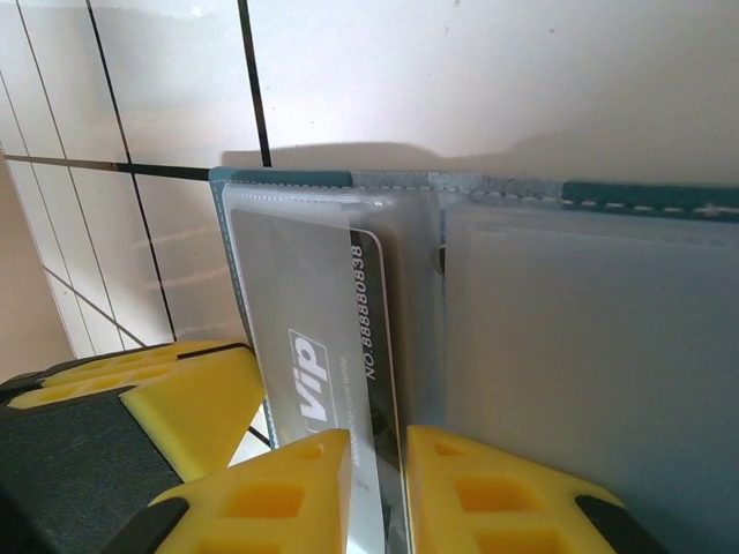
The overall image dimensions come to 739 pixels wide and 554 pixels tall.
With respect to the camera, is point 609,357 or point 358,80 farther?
point 358,80

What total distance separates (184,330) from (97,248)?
106 millimetres

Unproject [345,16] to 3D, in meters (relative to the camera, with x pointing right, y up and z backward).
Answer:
(-0.004, 0.049, -0.083)

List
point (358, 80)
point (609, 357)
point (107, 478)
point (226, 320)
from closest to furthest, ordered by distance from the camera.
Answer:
point (609, 357) → point (358, 80) → point (107, 478) → point (226, 320)

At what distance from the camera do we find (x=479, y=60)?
6.8cm

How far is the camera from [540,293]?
64 millimetres

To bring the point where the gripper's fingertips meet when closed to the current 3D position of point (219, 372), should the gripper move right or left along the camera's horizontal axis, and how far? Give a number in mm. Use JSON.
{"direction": "left", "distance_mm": 44}

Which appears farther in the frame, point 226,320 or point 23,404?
point 226,320

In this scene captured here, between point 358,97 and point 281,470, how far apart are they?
0.068 meters

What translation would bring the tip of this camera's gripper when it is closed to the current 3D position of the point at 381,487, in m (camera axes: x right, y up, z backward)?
(0.001, -0.011, -0.008)

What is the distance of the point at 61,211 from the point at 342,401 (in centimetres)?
28.5

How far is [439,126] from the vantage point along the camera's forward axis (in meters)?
0.076

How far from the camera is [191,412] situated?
4.66 inches

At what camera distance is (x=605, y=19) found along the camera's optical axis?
0.055 meters

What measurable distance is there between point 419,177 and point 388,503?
0.071 m

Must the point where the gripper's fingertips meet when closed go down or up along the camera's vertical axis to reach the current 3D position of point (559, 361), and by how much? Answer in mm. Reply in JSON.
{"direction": "up", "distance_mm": 23}

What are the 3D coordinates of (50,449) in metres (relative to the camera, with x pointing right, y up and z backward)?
(-0.074, -0.039, -0.105)

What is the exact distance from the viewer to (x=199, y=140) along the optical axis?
137mm

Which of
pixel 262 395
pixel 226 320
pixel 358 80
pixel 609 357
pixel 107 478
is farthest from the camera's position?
pixel 226 320

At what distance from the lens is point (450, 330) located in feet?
0.257

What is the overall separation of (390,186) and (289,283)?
3.4 cm

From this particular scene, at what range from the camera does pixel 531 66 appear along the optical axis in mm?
63

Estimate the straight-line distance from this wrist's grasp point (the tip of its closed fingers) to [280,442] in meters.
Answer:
0.057

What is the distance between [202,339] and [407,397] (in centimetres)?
12.5

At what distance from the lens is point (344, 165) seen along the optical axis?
9.5 cm

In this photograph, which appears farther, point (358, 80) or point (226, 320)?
point (226, 320)

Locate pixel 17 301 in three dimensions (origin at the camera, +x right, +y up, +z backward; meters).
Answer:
(-0.351, -0.020, -0.452)
